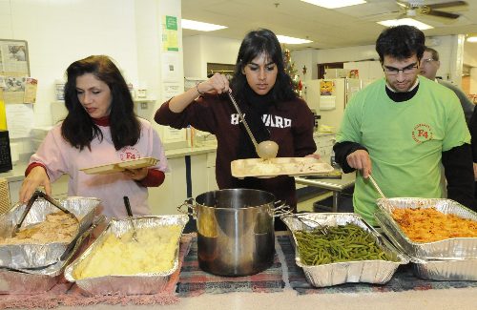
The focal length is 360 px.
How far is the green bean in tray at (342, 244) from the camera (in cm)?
121.3
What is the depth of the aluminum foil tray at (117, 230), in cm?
105.8
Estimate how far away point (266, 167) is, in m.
1.448
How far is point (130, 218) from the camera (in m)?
1.392
